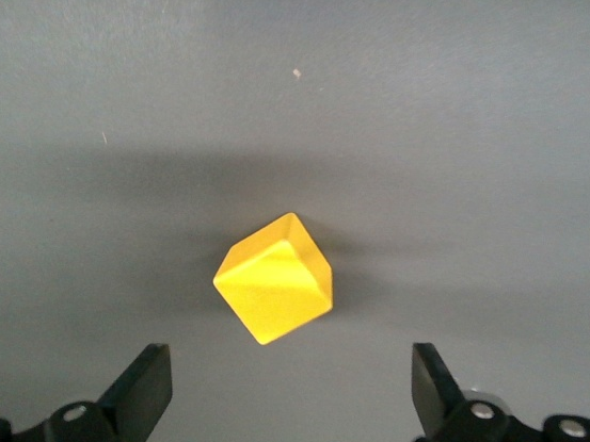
I want to know how far the block @ column 273, row 293 is from the camera. In cm, please. Number only.
Answer:
22.9
how far away is pixel column 114, row 13 from the camera in this shot
In cm, please. Number only.
Answer:
23.8
Is distance camera to pixel column 118, row 187 smaller than 60 centimetres? Answer yes or no.
Answer:
Yes
Give me the range from the camera to pixel column 346, row 179. In cm, please. Number only.
Answer:
26.0
